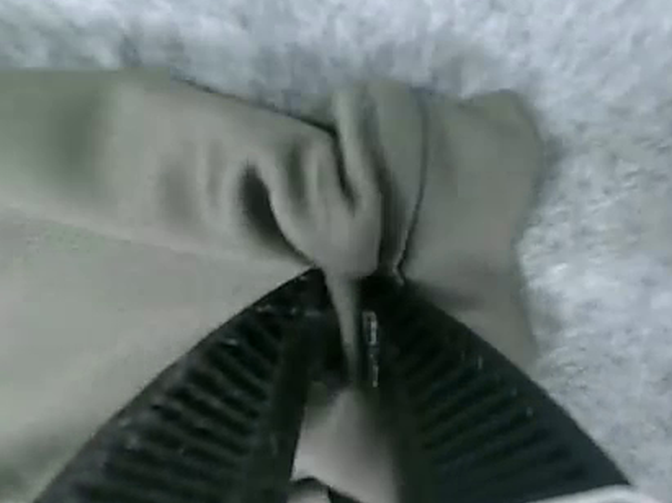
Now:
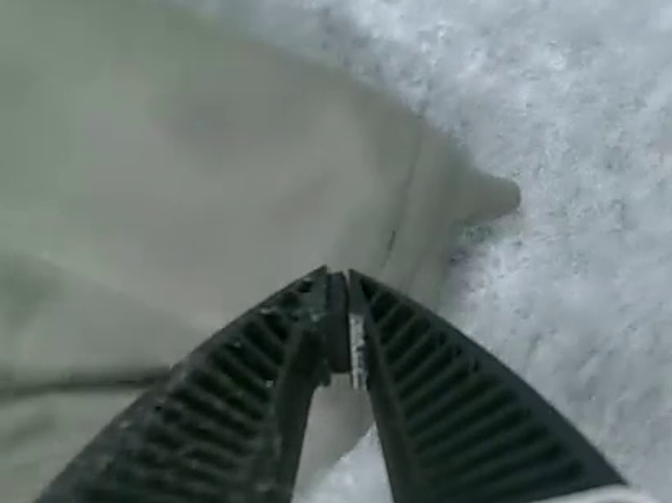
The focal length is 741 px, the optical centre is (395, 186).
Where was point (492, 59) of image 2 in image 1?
out of view
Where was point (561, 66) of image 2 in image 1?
out of view
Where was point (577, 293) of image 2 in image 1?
out of view
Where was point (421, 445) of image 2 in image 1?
on the gripper
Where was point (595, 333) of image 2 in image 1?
out of view
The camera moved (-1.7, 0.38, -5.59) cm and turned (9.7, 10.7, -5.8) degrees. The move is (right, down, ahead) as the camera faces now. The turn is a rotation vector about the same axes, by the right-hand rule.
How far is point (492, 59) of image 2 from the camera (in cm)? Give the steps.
In image 1: out of view, so can't triangulate
Depth ≈ 15.8 cm
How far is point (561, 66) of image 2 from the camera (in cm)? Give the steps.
In image 1: out of view, so can't triangulate
Depth ≈ 15.9 cm
